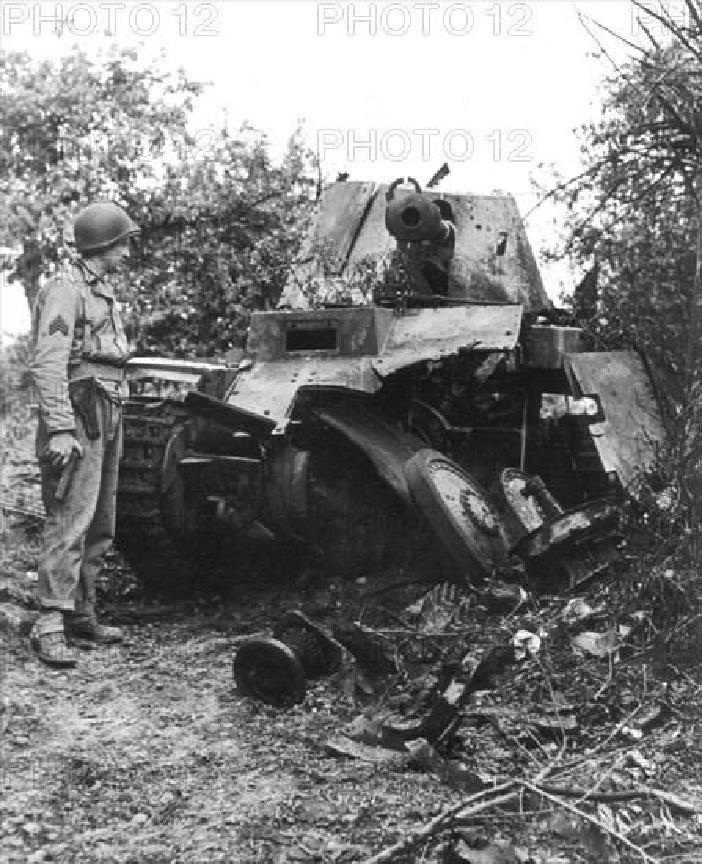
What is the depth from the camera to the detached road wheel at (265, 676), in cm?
443.0
